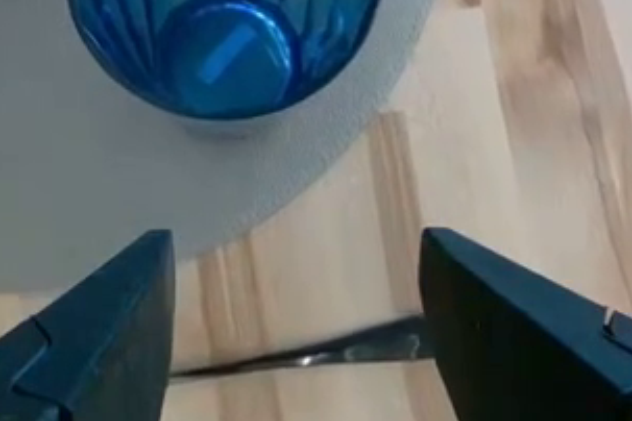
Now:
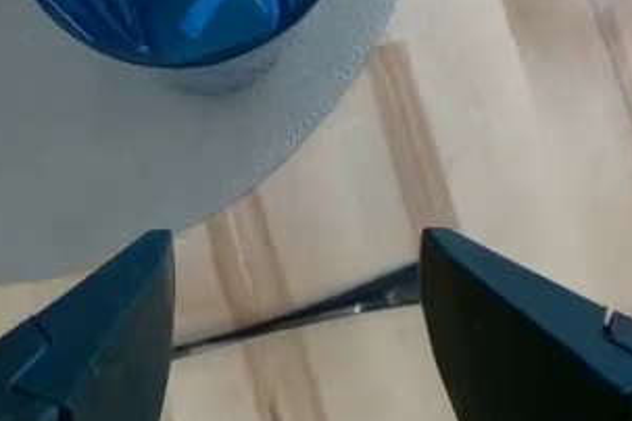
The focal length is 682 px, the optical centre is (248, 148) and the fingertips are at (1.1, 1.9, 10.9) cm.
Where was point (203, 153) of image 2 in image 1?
[203, 192]
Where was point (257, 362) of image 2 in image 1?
[229, 399]
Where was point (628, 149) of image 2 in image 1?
[599, 239]
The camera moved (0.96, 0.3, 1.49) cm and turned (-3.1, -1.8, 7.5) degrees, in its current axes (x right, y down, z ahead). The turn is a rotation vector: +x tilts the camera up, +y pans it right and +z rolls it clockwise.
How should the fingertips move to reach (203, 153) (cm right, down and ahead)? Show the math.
Same point in image 1: (203, 192)
Lens distortion: small
Without the rotation = (203, 192) rotated by (3.1, 1.8, -7.5) degrees = (228, 159)
Shift in x = 228 − 203 = 25 px
Pixels from centre = 228 − 248 = -20 px
Depth = (focal length × move right − pixels from centre × move ahead) ÷ shift = (682 × 0.96 − (-20) × 1.49) ÷ 25 = (654.72 − (-29.8)) ÷ 25 = 684.52 ÷ 25 = 27.4 cm
Right of the camera = (x − centre x) × depth ÷ focal length = (203 − 248) × 27.4 ÷ 682 = -1.8 cm
Down from the camera = (y − centre y) × depth ÷ focal length = (153 − 148) × 27.4 ÷ 682 = 0.2 cm
From the fingertips = (right, down, depth) − fingertips = (-1.8, 0.2, 27.4) − (1.1, 1.9, 10.9) = (-2.9, -1.7, 16.5) cm
If I closed now, would that point be between the fingertips? no
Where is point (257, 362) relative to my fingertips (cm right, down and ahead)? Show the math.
Same point in image 1: (229, 399)
Lens distortion: small
Without the rotation = (229, 399) rotated by (3.1, 1.8, -7.5) degrees = (280, 357)
Shift in x = 280 − 257 = 23 px
Pixels from centre = 280 − 248 = 32 px
Depth = (focal length × move right − pixels from centre × move ahead) ÷ shift = (682 × 0.96 − 32 × 1.49) ÷ 23 = (654.72 − 47.68) ÷ 23 = 607.04 ÷ 23 = 26.4 cm
Right of the camera = (x − centre x) × depth ÷ focal length = (257 − 248) × 26.4 ÷ 682 = 0.3 cm
Down from the camera = (y − centre y) × depth ÷ focal length = (362 − 148) × 26.4 ÷ 682 = 8.3 cm
From the fingertips = (right, down, depth) − fingertips = (0.3, 8.3, 26.4) − (1.1, 1.9, 10.9) = (-0.8, 6.4, 15.5) cm
If I closed now, would that point be between the fingertips? no
